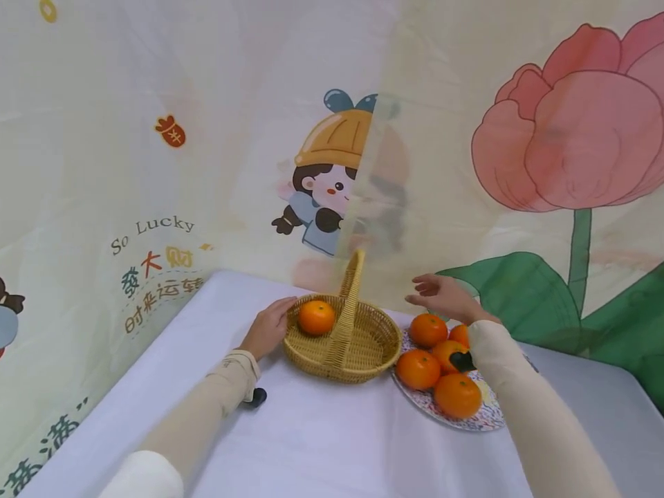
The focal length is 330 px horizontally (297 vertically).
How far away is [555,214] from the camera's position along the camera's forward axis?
0.589 m

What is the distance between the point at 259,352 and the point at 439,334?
0.370 m

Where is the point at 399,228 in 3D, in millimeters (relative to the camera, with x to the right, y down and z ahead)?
(131, -45, 651)

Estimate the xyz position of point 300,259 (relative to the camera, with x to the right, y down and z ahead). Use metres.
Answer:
(-0.074, 0.028, 0.770)

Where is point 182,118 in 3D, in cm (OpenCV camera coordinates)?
(-26.5, -25.7, 56.0)

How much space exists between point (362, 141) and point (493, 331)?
1.274 ft

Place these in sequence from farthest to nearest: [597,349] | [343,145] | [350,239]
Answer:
[597,349]
[350,239]
[343,145]

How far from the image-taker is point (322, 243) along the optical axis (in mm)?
727

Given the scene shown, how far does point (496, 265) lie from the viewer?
2.189 ft

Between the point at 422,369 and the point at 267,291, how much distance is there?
39.9 cm

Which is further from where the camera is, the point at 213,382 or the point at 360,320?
the point at 360,320

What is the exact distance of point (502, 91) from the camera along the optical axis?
0.461 metres

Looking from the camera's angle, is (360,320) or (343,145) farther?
(360,320)

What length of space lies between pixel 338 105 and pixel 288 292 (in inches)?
18.77

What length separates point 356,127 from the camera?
0.559m

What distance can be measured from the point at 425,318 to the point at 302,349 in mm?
275

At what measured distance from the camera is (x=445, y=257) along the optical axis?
0.676 meters

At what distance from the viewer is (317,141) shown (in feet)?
1.974

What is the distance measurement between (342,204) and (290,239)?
0.560 ft

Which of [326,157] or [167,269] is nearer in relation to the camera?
[326,157]

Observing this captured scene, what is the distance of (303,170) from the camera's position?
64.4cm

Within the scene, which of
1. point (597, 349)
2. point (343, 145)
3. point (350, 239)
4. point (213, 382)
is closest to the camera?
point (213, 382)

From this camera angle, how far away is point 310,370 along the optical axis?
60.7 centimetres
